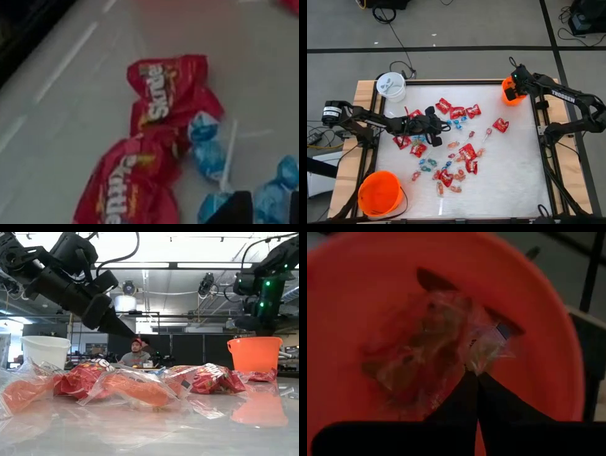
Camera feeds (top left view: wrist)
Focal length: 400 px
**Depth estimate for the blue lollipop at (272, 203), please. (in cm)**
Roughly 18.8 cm from the viewpoint.

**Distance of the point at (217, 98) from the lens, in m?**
The depth is 0.286 m.

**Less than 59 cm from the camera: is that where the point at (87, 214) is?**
yes

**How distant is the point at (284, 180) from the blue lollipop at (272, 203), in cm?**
I'd say 1.4 cm.

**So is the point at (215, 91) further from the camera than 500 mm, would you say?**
no

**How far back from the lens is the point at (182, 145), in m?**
It's about 0.250 m away.

